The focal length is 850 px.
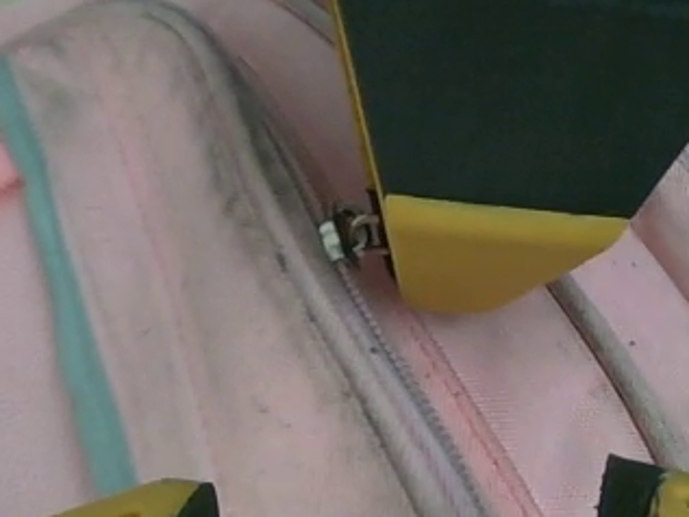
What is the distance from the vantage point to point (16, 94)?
0.215m

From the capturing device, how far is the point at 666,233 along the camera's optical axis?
18.5 centimetres

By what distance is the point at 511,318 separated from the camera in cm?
16.8

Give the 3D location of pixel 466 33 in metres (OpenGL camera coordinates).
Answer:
(0.015, 0.027, -0.101)

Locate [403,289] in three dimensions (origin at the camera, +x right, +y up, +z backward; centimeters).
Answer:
(1.0, -0.5, -14.1)

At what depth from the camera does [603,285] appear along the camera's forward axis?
0.576 feet

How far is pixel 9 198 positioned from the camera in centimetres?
20.6

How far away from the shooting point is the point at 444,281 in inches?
5.36

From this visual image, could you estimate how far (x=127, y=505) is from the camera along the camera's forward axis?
8.6cm

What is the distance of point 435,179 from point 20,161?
130 mm

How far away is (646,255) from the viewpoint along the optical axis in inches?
7.16

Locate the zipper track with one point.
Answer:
[409, 415]
